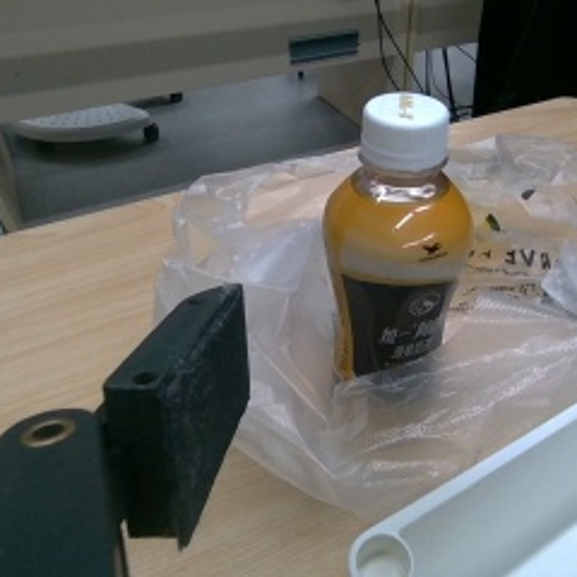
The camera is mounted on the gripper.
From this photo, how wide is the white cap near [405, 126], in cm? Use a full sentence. The width of the white cap near [405, 126] is 2.8 cm.
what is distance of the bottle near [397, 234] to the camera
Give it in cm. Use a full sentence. The bottle near [397, 234] appears at a camera distance of 18.3 cm.
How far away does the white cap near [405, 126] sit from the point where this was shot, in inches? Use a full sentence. The distance between the lens and the white cap near [405, 126] is 6.6 in.
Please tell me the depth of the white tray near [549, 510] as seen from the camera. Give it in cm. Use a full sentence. In this image, the depth of the white tray near [549, 510] is roughly 22.2 cm.
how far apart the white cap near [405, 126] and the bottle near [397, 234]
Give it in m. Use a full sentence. In the real scene, the white cap near [405, 126] and the bottle near [397, 234] are separated by 0.037 m, point to point.
